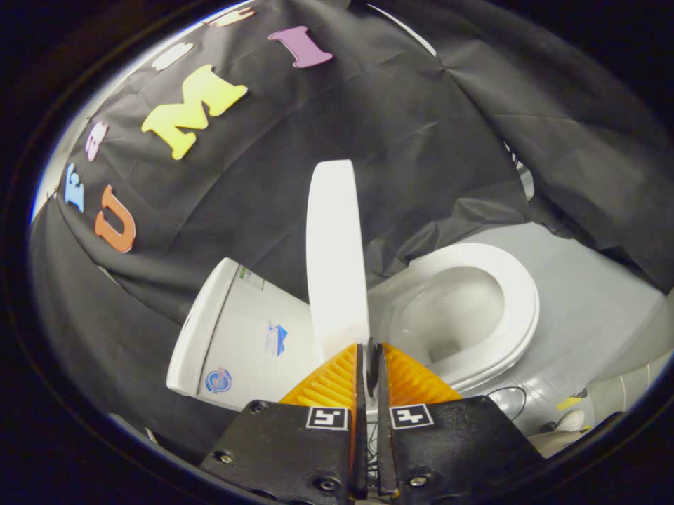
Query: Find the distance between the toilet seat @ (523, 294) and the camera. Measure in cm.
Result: 26.2 cm from the camera.
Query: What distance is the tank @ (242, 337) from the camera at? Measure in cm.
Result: That's 36.6 cm.
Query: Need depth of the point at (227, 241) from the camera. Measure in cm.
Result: It's about 91.5 cm away.
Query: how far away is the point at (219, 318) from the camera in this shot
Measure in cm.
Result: It's about 35.6 cm away.
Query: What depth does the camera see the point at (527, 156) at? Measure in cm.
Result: The camera is 50.1 cm from the point at (527, 156).
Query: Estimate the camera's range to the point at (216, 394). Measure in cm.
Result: Estimated at 23.9 cm.
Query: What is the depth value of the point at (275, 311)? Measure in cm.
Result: About 47.8 cm from the camera.
